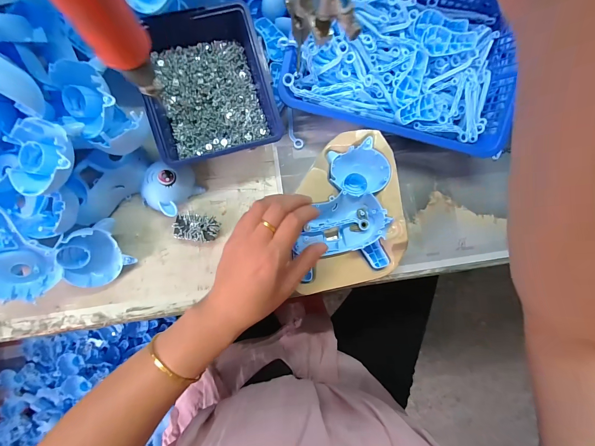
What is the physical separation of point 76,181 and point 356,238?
0.333 metres

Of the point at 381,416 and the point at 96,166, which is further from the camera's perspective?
the point at 96,166

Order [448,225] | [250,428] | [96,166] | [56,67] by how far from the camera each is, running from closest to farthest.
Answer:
[250,428], [56,67], [96,166], [448,225]

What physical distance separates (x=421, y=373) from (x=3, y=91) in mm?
1265

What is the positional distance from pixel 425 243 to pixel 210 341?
0.979 feet

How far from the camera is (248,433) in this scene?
0.214 metres

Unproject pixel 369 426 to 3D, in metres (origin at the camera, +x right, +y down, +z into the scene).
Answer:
(0.056, 0.159, 0.220)

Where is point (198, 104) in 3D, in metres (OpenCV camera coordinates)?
(-0.125, -0.150, 0.355)

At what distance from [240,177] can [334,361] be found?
0.970 feet

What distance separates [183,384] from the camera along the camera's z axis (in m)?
0.258

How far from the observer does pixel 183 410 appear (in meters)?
0.393

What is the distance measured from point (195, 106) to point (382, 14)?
0.870 feet

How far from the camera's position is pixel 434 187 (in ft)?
1.298

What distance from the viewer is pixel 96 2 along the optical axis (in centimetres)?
14.7

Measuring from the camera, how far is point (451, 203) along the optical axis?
39.0cm

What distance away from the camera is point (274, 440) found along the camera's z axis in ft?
0.662

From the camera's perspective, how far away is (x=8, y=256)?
299 millimetres

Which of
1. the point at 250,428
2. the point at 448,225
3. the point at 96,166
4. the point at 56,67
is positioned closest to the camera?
the point at 250,428

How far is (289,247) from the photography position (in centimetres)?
25.6

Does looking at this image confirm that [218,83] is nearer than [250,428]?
No

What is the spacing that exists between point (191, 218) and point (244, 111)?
150 mm

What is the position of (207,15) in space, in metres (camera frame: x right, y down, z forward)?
(-0.106, -0.244, 0.330)

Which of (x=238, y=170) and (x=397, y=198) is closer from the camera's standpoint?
(x=397, y=198)
